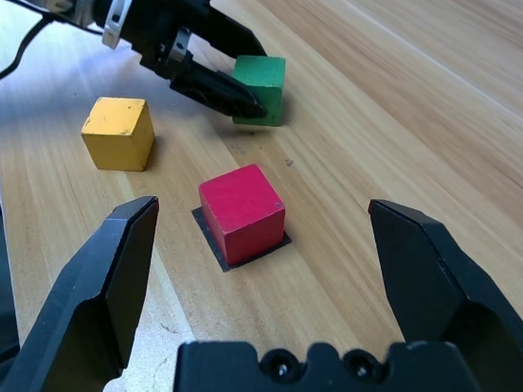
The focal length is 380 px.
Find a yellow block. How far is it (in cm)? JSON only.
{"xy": [119, 132], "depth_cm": 26.6}
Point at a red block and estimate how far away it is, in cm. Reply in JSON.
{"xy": [240, 208], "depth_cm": 22.0}
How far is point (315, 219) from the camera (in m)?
0.256
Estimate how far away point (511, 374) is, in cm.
7.1
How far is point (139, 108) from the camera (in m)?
0.280
